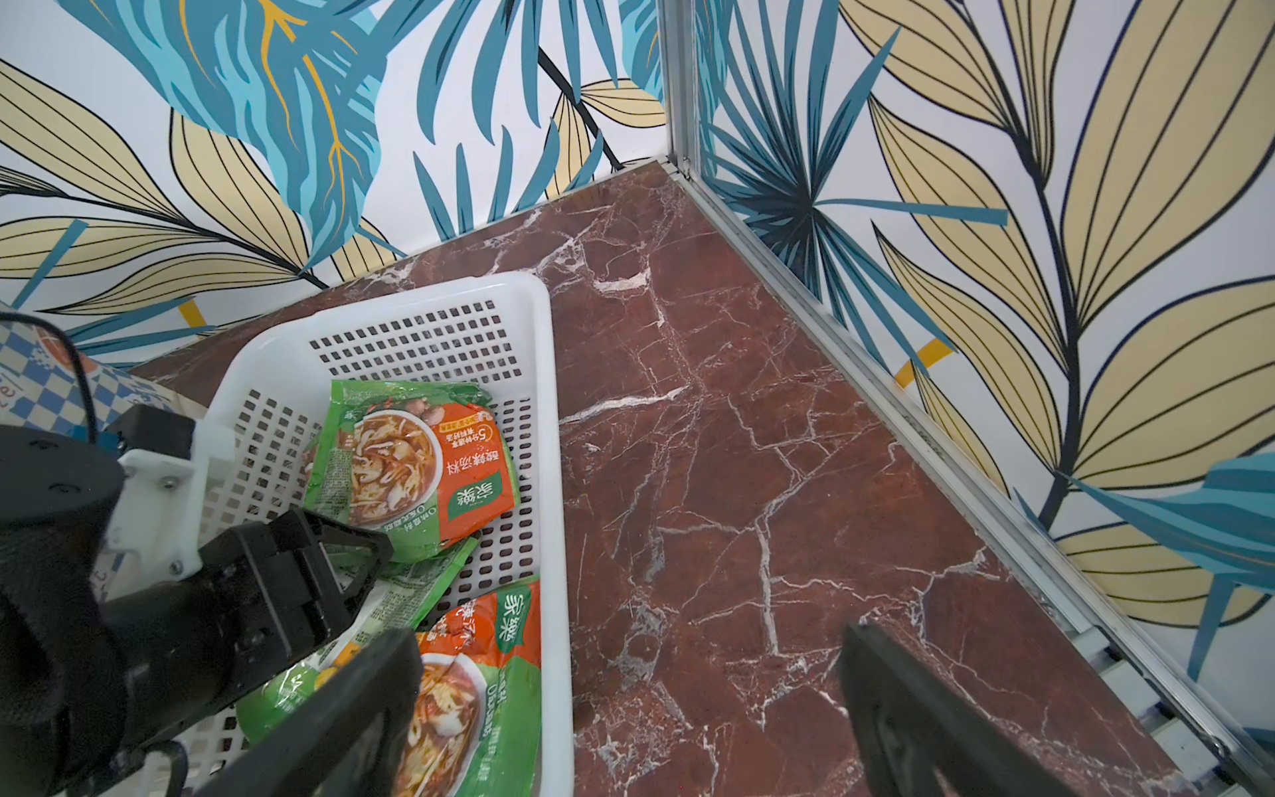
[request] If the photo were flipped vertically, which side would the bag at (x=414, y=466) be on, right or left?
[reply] Left.
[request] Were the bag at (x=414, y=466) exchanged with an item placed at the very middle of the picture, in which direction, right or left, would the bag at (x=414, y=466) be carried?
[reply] Right.
